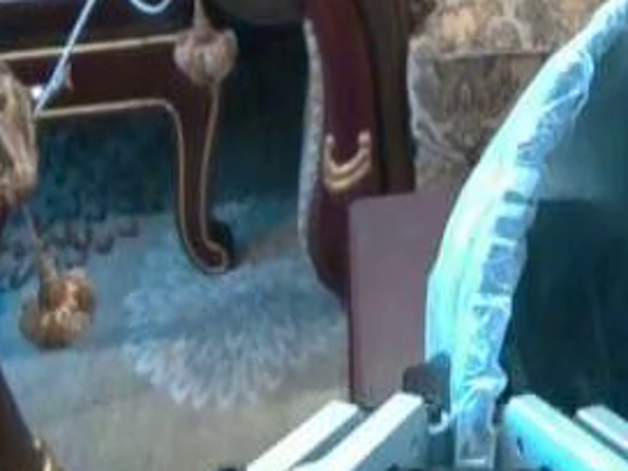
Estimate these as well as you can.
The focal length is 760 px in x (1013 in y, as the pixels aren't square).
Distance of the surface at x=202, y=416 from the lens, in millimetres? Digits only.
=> 1336
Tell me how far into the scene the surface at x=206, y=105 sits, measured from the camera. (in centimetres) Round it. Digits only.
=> 133
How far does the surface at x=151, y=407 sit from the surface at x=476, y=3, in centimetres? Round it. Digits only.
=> 76
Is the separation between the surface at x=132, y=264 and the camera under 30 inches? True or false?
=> False
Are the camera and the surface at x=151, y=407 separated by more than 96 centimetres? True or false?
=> True
